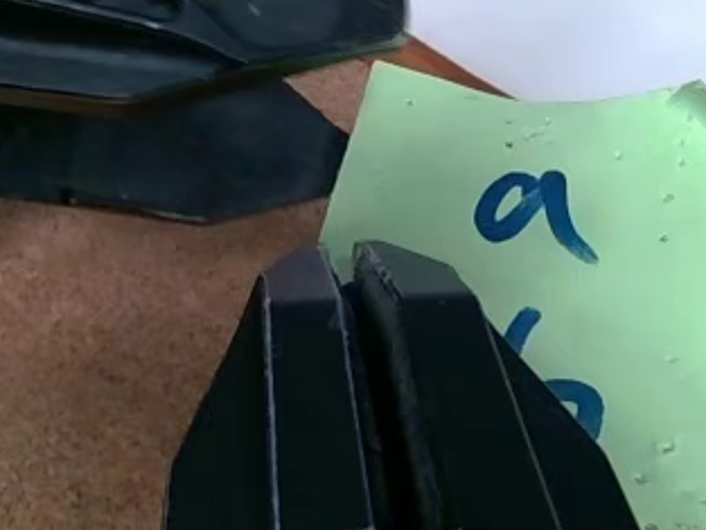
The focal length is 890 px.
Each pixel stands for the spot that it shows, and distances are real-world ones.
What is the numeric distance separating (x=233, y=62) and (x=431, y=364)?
4.2 centimetres

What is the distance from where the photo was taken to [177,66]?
0.094 metres

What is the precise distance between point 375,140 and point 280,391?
5.9 centimetres

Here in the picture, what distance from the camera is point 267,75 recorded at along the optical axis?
0.339 feet

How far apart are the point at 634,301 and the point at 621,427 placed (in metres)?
0.017

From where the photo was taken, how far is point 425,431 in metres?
0.066

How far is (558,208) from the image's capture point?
0.118m

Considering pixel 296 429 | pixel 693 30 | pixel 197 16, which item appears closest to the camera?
pixel 296 429

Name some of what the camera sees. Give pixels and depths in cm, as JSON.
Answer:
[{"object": "green note", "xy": [610, 337], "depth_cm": 10.5}]

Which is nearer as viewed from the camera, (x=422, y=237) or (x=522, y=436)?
(x=522, y=436)

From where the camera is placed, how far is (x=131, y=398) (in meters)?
0.184

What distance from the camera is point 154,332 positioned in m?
0.195

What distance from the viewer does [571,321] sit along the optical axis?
0.107 meters

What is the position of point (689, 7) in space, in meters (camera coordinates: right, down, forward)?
(0.116, -0.090, 0.321)

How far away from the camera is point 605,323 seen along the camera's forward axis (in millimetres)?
106

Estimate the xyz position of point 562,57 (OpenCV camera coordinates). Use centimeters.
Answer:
(6.7, -6.7, 29.3)

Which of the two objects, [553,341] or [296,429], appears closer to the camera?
[296,429]

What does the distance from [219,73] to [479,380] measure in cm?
4.6
